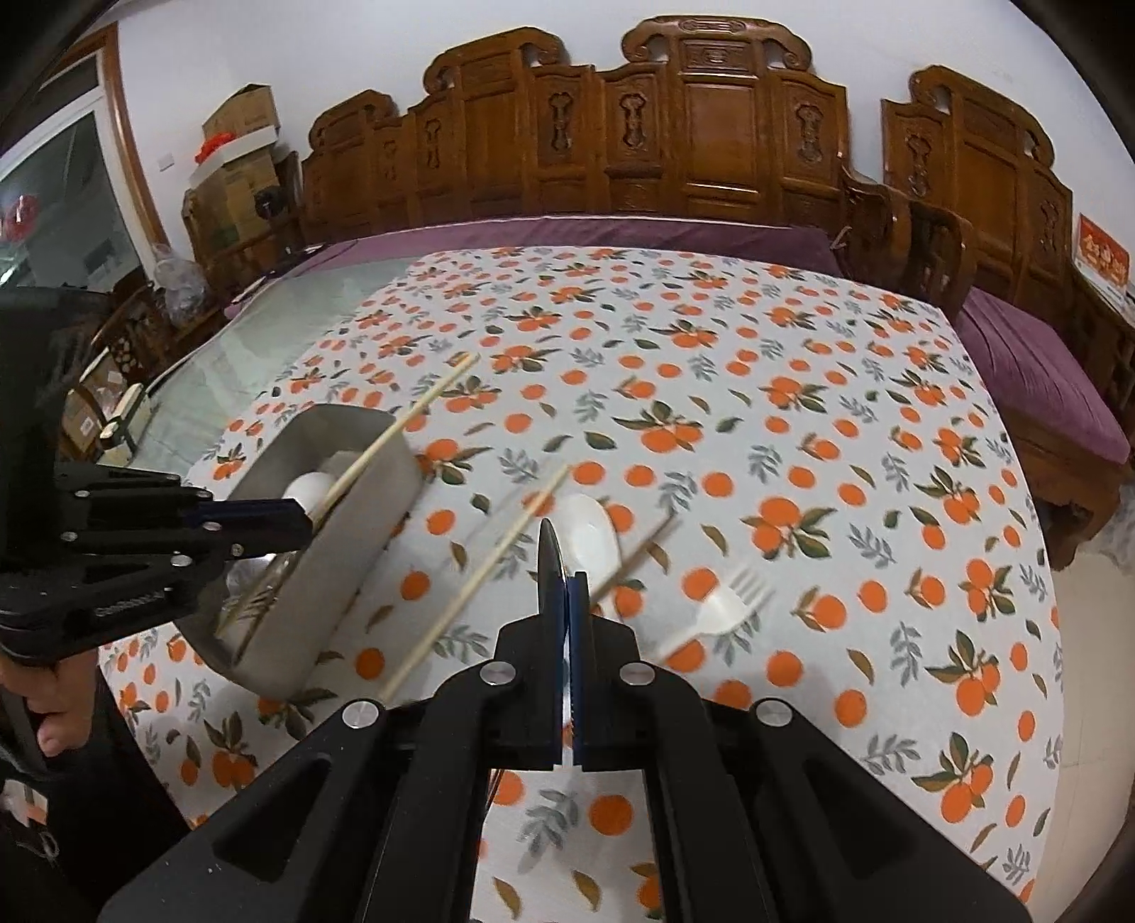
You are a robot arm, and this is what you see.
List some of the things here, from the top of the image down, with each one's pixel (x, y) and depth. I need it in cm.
- purple seat cushion: [806, 248], 79.4 cm
- wooden sofa: [228, 270], 127.7 cm
- white plastic spoon: [585, 532], 26.0 cm
- white plastic fork: [726, 608], 21.6 cm
- wooden chopstick: [423, 649], 22.7 cm
- gray metal container: [274, 659], 19.0 cm

